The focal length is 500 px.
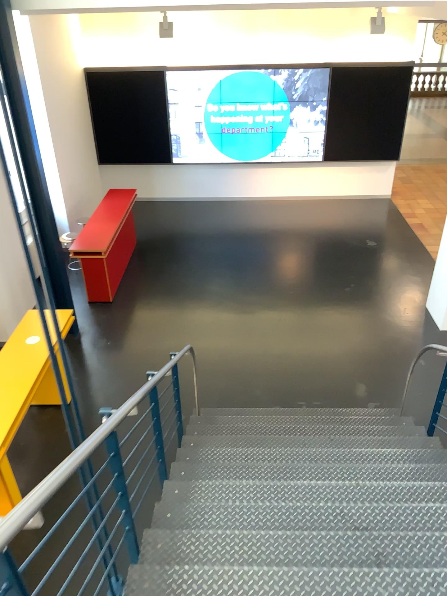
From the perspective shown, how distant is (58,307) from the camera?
5.28ft

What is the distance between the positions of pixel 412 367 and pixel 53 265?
12.9 feet

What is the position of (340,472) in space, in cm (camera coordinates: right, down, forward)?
(80, 124, 339)

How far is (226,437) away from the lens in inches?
165

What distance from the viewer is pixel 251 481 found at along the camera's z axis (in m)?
3.25

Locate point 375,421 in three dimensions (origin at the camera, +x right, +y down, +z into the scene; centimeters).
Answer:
(142, 121, 462)

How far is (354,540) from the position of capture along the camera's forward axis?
2498 millimetres

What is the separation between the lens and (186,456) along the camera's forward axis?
147 inches

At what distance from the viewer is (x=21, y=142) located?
1.39m

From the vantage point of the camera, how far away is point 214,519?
2723 mm

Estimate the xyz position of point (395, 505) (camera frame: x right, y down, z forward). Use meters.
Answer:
(1.01, 1.24, 2.89)

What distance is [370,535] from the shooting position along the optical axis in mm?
2545

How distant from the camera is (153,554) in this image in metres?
2.33

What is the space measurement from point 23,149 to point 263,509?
2.33 meters
